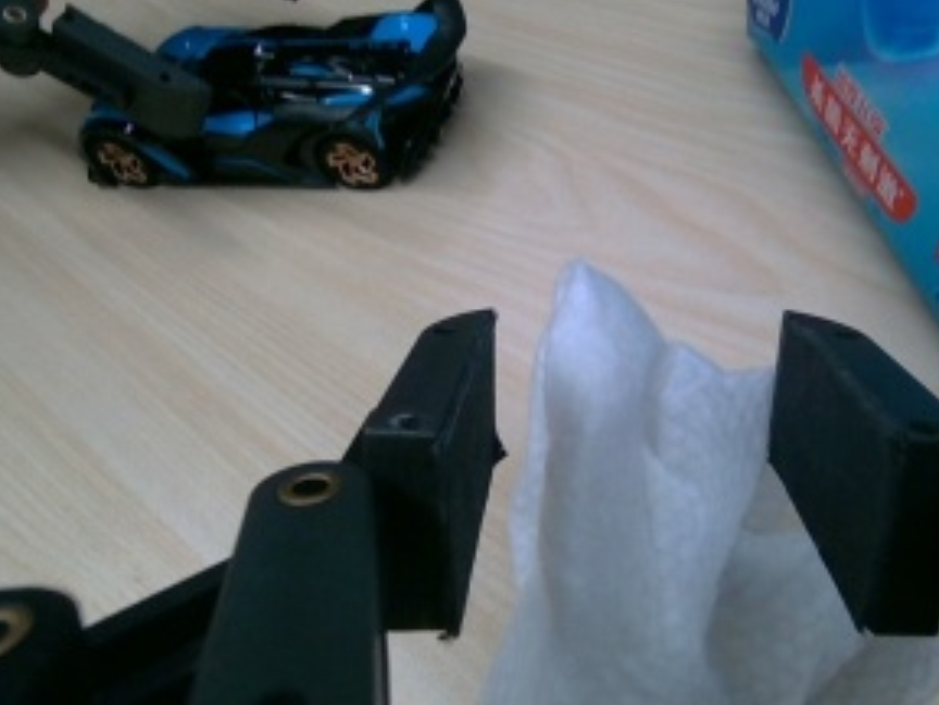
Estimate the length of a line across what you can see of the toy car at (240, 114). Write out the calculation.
Actual size: about 12.9 cm
Opposite edges: (83, 140), (460, 79)
Size in pixels = sqrt((460 - 83)^2 + (140 - 79)^2) = 382 px
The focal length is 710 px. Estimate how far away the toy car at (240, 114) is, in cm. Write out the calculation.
Depth = focal length * actual size / size in pixels = 710 * 12.9 / 382 = 24.0 cm
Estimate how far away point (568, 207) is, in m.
0.211
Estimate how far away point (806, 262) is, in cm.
18.3
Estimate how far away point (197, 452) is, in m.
0.175
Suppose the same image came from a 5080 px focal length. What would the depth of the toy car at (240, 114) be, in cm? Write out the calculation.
Depth = focal length * actual size / size in pixels = 5080 * 12.9 / 382 = 171.5 cm
